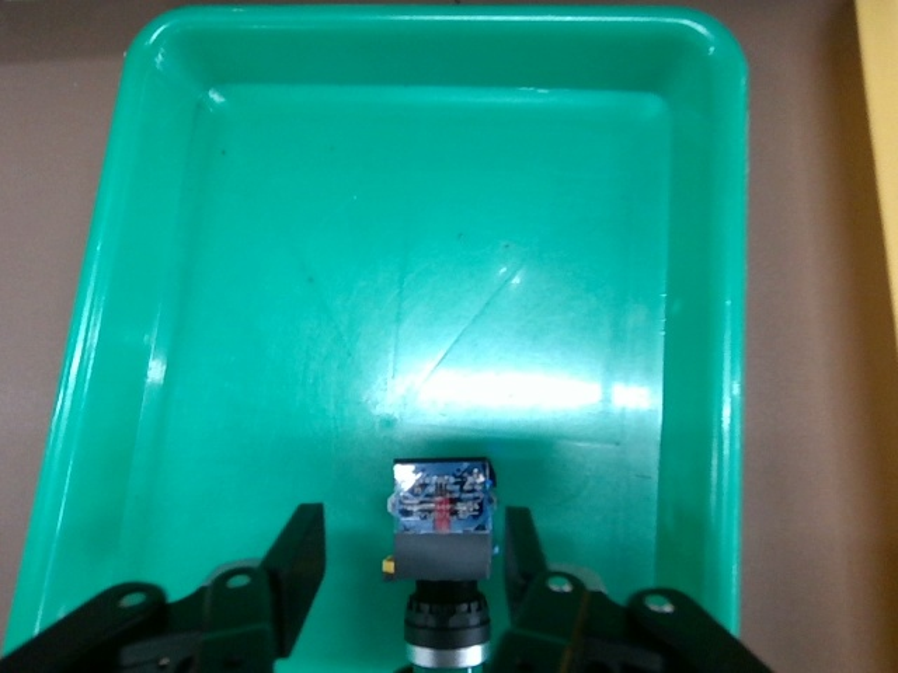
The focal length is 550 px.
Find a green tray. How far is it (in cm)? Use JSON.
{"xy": [421, 211], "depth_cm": 23.1}
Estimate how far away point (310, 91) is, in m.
0.246
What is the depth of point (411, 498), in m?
0.174
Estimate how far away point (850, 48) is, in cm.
22.3
